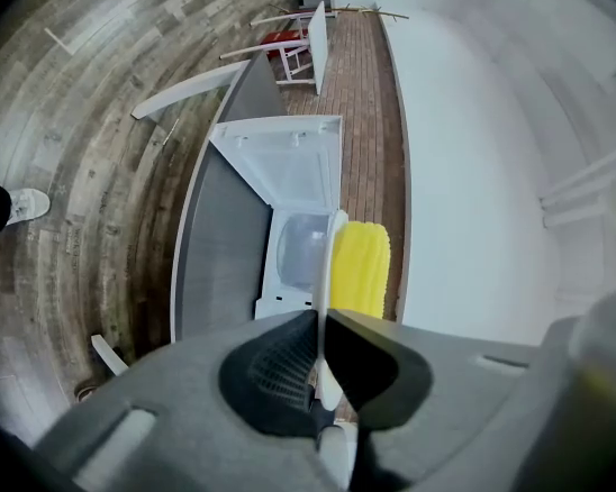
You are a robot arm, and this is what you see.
Estimate depth: the point at (402, 115). Measure in inches.
Answer: 36 inches
Estimate depth: the point at (420, 114). Measure in inches.
Answer: 34 inches
Estimate depth: the point at (231, 196). Measure in inches.
Answer: 15 inches
Estimate depth: the point at (428, 135). Measure in inches.
Answer: 33 inches
Estimate depth: the point at (227, 98). Measure in inches.
Answer: 12 inches
Estimate depth: the point at (300, 94). Measure in inches.
Answer: 46 inches
Where along the depth axis is the point at (327, 187), counting from the camera, in inches?
Answer: 15 inches
What's the straight distance from the point at (428, 135) over to the point at (402, 115), in inches?
Answer: 10 inches
